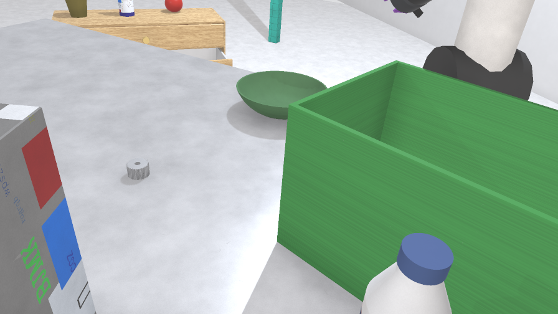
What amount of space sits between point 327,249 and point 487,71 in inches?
11.15

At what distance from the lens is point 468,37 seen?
47.8 cm

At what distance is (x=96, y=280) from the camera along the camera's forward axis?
40.1 centimetres

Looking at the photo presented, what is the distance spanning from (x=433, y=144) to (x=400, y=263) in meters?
0.295

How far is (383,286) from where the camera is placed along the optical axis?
25.8 cm

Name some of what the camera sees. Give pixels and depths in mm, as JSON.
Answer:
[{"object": "gear", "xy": [137, 169], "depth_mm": 535}, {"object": "bowl", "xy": [276, 91], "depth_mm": 792}]

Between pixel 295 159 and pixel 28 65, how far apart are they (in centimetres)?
73.2

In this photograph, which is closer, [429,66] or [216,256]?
[216,256]

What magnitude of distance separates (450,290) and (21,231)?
1.008ft

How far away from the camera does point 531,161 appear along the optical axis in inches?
17.05

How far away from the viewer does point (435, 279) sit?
0.234m

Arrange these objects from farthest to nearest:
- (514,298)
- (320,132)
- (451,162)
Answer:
(451,162) > (320,132) > (514,298)

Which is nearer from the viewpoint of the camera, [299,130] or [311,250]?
[299,130]

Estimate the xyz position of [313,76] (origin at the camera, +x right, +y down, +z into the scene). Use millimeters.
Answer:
(226, -527, 2678)

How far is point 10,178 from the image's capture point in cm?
23.2

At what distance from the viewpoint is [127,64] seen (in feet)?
2.930

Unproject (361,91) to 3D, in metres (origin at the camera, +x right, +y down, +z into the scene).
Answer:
(0.092, -0.073, 0.456)

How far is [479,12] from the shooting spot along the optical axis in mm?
460
